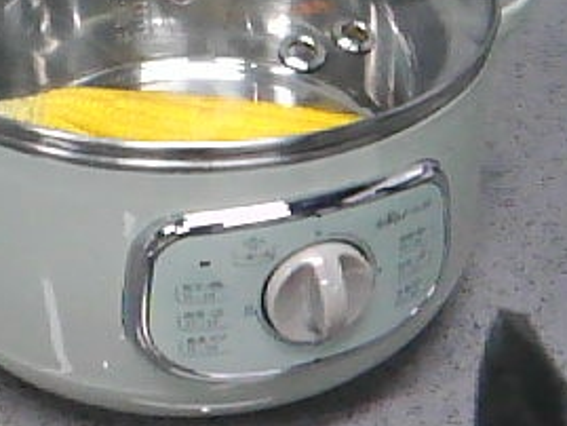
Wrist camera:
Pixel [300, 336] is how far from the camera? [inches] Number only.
13.8
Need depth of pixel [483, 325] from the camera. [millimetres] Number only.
458
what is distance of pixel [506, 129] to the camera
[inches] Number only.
23.0
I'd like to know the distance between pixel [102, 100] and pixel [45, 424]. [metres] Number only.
0.132
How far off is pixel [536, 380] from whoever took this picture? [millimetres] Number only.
107
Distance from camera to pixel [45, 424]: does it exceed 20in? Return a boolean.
False
